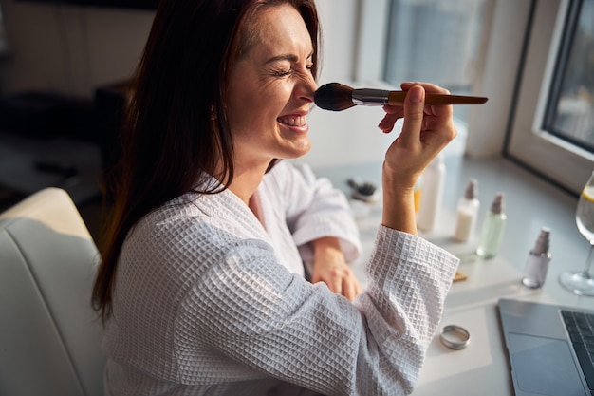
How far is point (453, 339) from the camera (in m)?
0.772
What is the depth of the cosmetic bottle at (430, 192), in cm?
107.1
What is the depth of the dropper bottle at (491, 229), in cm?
97.1
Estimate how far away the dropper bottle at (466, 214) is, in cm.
103.1
